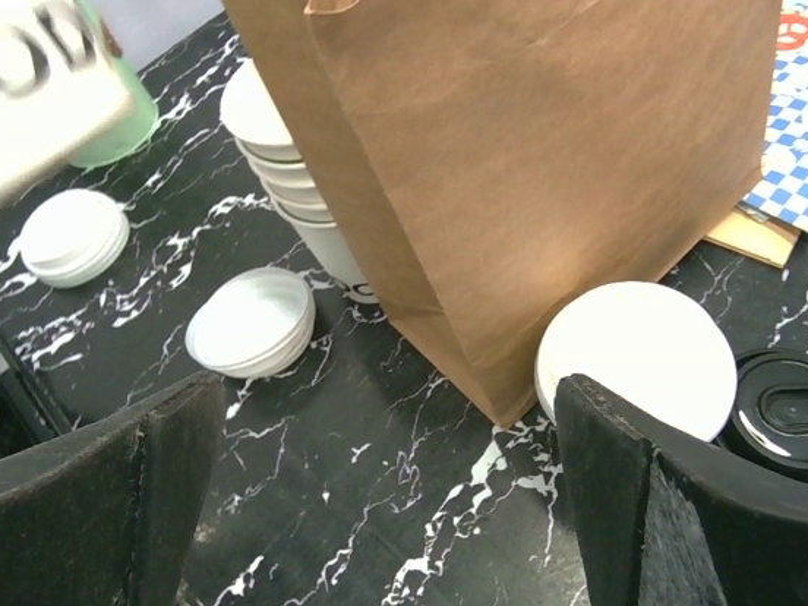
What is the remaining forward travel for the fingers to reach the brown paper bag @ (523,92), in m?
About 0.107 metres, forward only.

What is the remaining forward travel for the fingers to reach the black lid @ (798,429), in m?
About 0.088 metres, forward only.

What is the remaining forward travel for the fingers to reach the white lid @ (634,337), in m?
About 0.097 metres, forward only.

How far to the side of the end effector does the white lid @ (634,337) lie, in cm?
Roughly 11.0 centimetres to the right for the white lid @ (634,337).

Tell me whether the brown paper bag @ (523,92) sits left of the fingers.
no

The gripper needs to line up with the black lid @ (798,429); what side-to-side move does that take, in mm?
219 millimetres to the right, more or less.

